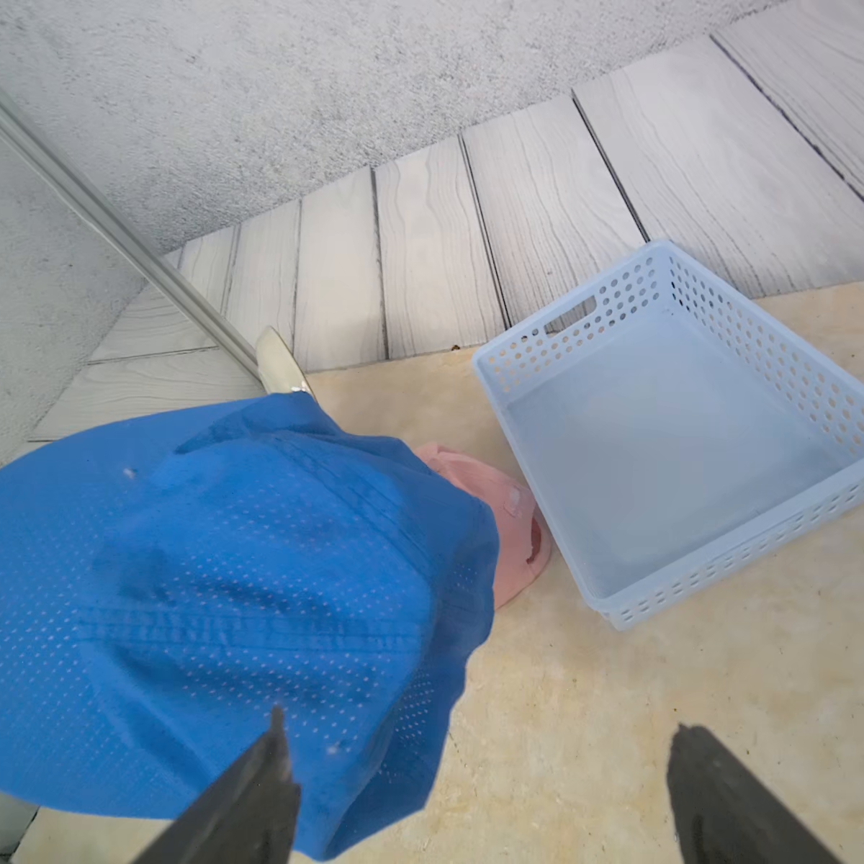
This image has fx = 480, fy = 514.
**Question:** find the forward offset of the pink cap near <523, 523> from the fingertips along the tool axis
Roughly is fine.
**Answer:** About 312 mm.

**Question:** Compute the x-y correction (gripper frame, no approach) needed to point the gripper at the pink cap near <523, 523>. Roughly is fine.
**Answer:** It's 30 mm to the right and 160 mm down in the gripper's frame.

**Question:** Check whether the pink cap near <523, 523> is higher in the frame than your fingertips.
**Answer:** Yes.

